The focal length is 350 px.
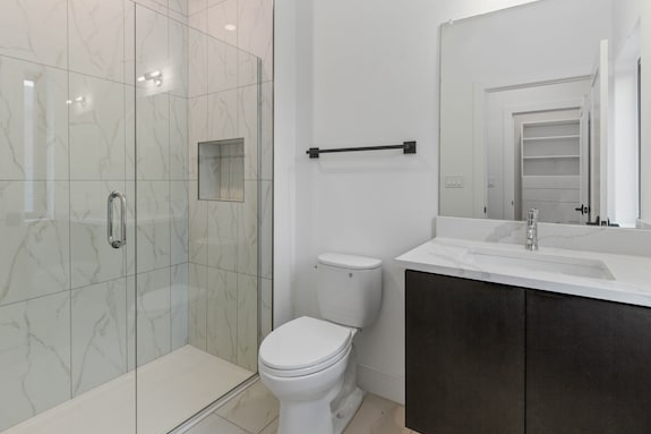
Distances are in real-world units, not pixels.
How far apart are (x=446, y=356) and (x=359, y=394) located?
2.92 ft

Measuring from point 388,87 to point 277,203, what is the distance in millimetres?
902

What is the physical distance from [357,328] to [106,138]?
1.73 m

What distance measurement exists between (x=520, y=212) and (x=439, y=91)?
2.23ft

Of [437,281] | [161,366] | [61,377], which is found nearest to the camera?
[437,281]

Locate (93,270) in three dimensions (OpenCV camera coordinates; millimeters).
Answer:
(-1305, 299, 1925)

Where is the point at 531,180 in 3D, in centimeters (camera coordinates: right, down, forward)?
(91, -16, 156)

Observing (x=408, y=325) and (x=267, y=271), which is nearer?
(x=408, y=325)

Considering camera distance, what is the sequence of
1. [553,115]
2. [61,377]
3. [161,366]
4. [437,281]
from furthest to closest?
[161,366] → [61,377] → [553,115] → [437,281]

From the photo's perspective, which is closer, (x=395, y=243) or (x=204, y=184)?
(x=395, y=243)

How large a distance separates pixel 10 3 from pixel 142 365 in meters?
1.97

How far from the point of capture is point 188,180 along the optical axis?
7.29 feet

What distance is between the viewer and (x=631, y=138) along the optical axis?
139cm

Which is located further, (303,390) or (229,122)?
(229,122)

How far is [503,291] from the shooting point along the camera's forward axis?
1071mm

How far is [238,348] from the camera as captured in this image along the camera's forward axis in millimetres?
2181

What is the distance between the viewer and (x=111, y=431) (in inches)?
64.1

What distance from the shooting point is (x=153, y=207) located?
2.10 metres

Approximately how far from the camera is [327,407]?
5.05 ft

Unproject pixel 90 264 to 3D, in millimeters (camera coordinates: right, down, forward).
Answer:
(-1313, 265, 1909)

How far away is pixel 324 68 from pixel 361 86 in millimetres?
284

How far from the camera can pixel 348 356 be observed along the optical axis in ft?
5.15

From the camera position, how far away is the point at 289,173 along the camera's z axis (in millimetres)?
2149
